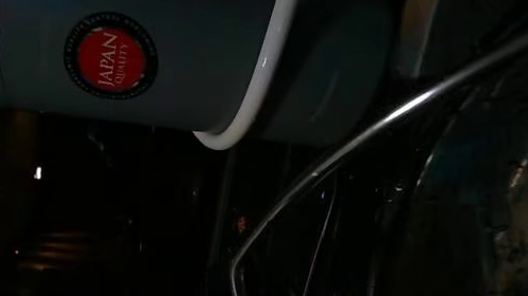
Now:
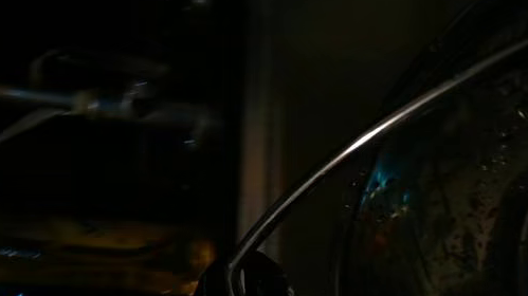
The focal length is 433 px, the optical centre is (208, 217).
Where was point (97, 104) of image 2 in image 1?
out of view
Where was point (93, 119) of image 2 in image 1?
out of view
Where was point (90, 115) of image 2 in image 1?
out of view
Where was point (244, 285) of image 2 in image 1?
on the gripper
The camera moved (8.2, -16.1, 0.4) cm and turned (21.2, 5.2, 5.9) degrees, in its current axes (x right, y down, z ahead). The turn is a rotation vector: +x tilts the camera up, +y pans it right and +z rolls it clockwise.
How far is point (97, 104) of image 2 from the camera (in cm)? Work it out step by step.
Same point in image 1: out of view, so can't triangulate
Depth ≈ 35.4 cm
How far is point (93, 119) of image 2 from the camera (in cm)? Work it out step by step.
Same point in image 1: out of view, so can't triangulate
Depth ≈ 36.0 cm
